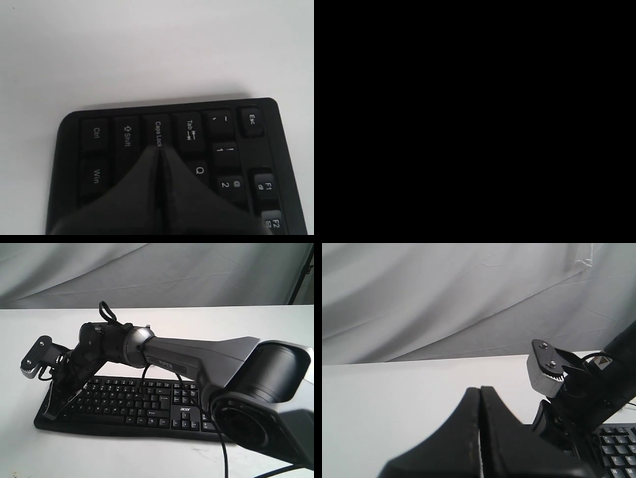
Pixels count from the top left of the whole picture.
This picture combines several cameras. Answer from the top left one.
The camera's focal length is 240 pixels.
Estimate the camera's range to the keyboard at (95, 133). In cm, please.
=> Around 14.2 centimeters
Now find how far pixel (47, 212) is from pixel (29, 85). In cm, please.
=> Around 8.6 centimeters
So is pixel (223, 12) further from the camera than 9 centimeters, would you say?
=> Yes
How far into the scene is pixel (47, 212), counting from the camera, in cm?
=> Around 13.8 centimeters
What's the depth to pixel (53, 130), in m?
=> Around 0.161 meters
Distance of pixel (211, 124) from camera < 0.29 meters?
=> Yes
